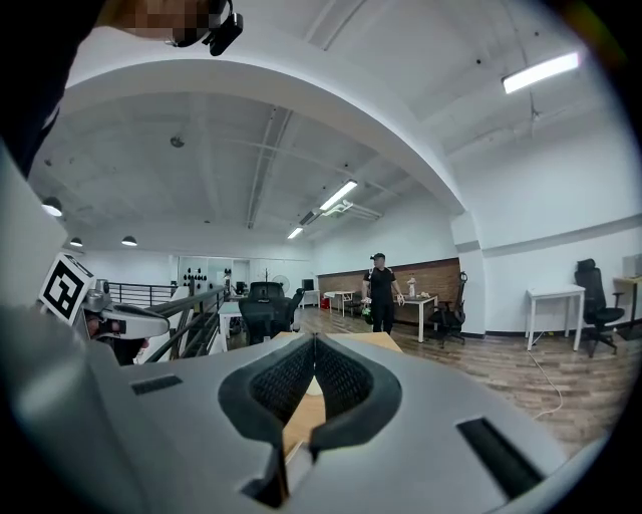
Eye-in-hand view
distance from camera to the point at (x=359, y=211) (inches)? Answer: 140.6
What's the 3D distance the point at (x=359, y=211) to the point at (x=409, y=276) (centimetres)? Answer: 194.7
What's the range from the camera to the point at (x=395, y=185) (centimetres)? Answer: 289.8
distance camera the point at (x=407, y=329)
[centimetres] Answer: 276.4
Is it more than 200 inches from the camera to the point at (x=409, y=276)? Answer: No
